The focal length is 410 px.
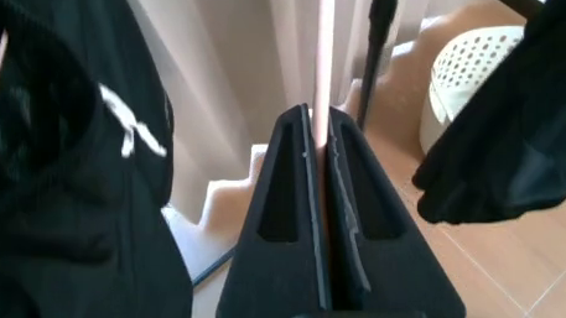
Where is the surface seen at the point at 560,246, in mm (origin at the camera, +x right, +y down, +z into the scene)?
(779, 246, 1136)

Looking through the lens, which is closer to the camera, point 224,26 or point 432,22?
point 224,26

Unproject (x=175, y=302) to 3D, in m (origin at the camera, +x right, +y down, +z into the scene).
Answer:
(-0.156, 0.207, 0.595)

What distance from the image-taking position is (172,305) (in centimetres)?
59.1

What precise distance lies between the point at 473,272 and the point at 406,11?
0.788m

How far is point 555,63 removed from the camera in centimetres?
34.0

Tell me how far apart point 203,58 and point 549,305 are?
108.4 cm

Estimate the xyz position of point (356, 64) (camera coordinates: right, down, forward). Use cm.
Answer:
(22.9, -29.9, 125.9)

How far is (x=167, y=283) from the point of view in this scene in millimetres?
581

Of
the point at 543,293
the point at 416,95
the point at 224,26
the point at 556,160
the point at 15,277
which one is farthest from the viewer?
the point at 416,95

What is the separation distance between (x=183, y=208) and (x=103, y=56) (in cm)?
74.4

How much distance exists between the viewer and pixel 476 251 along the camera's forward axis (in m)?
1.153

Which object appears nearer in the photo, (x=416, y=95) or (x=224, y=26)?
(x=224, y=26)

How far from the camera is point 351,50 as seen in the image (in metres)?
1.114

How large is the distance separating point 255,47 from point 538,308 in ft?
3.272

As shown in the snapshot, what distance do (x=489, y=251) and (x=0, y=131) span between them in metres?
1.196

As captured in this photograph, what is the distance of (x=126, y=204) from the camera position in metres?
0.469

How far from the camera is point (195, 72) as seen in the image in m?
0.780

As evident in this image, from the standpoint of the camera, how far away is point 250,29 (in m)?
0.820

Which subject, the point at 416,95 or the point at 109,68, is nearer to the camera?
the point at 109,68

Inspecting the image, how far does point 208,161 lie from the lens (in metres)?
1.137

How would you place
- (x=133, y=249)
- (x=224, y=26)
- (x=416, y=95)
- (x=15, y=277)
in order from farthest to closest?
(x=416, y=95) > (x=224, y=26) > (x=133, y=249) > (x=15, y=277)

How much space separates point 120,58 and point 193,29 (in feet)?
1.094
